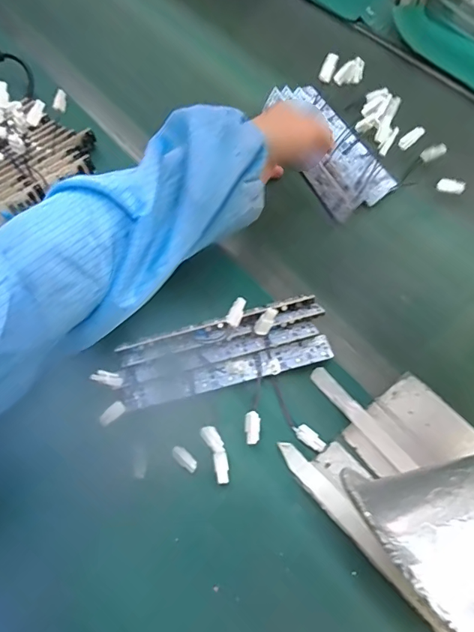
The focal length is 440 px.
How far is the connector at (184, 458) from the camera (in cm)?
37.3
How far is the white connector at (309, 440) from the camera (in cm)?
37.6
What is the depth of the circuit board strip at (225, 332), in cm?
41.2
